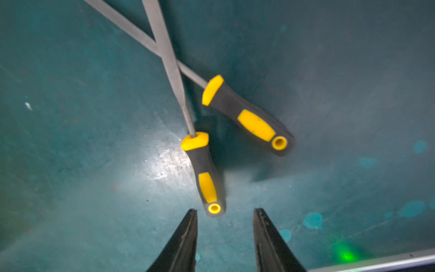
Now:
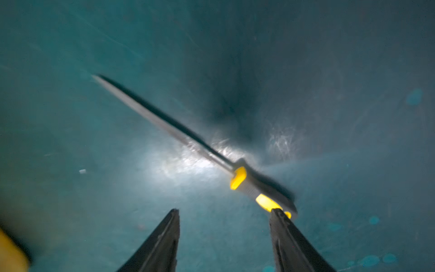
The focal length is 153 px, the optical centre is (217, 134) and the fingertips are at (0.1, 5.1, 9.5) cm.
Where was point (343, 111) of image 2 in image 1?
out of view
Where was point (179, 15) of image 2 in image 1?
out of view
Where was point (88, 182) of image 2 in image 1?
[37, 121]
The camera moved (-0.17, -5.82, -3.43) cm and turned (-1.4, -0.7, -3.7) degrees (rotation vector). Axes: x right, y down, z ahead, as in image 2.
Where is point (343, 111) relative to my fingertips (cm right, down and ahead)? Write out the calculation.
In image 1: out of view, so can't triangulate
Depth by eye ≈ 10.7 cm
Right of the camera = (x − centre x) × depth ÷ focal length = (343 − 217) × 10.7 ÷ 153 = 8.8 cm
Down from the camera = (y − centre y) × depth ÷ focal length = (111 − 134) × 10.7 ÷ 153 = -1.6 cm
From the fingertips = (right, down, depth) − fingertips = (8.8, -1.6, 10.7) − (0.1, 5.1, 9.5) = (8.7, -6.7, 1.2) cm
Would closing now pinch that exact spot? no
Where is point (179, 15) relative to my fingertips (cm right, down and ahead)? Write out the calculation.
In image 1: out of view, so can't triangulate
Depth by eye ≈ 9.1 cm
Right of the camera ≈ -2.3 cm
Down from the camera ≈ -6.7 cm
From the fingertips = (right, down, depth) − fingertips = (-2.3, -6.7, 9.1) − (0.1, 5.1, 9.5) = (-2.4, -11.8, -0.4) cm
Would closing now pinch that exact spot? no
